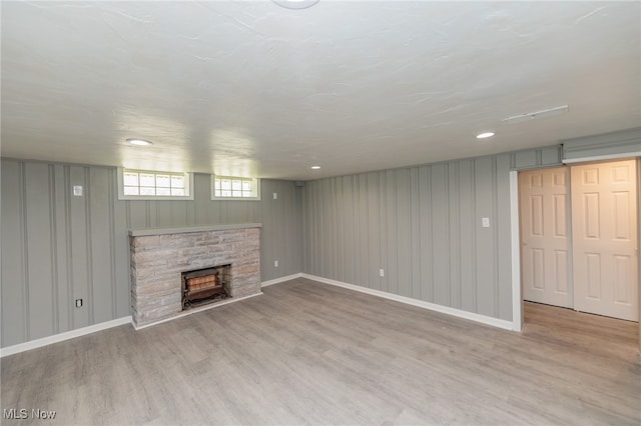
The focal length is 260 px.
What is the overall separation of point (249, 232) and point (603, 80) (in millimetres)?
4627

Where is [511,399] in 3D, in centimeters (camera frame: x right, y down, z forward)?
(156, 153, 213)

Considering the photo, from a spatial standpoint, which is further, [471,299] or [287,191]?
[287,191]

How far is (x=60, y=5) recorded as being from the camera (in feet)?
2.69

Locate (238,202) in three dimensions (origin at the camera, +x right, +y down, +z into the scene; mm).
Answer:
(-1620, -209, 5184)

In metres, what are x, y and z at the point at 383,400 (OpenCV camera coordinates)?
(0.52, 1.56, 2.17)

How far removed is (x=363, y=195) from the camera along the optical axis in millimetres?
5031

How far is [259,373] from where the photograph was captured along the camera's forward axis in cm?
256

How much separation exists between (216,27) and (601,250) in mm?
5186

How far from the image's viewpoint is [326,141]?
2617 millimetres

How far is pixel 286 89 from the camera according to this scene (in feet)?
4.76

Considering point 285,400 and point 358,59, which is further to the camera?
point 285,400

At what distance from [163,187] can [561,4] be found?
15.8 feet

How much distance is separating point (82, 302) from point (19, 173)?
1764 mm

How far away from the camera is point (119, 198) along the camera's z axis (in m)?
3.81

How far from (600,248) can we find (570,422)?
9.50 ft

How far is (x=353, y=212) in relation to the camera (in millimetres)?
5211

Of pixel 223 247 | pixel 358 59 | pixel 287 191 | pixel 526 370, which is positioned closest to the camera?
pixel 358 59

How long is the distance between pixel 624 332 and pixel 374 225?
340 cm

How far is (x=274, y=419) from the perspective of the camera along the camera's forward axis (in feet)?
6.55

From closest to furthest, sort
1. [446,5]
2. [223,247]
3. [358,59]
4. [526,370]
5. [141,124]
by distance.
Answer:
[446,5], [358,59], [141,124], [526,370], [223,247]

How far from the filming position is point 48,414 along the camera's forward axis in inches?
82.0

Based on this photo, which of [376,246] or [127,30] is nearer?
[127,30]
